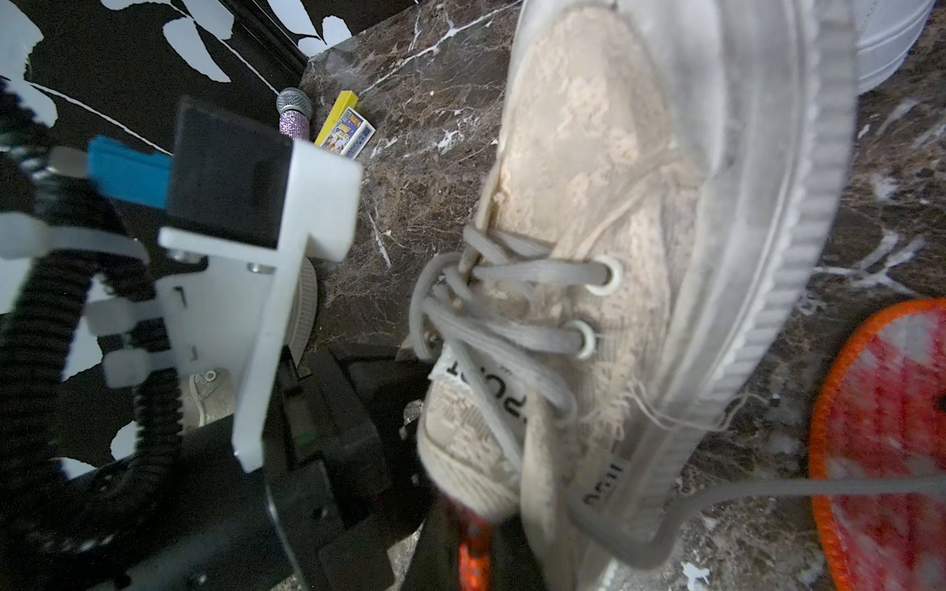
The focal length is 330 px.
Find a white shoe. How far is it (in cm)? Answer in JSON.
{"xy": [609, 309], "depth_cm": 7.4}
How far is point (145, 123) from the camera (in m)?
0.487
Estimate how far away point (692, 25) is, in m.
0.072
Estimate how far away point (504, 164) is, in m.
0.095
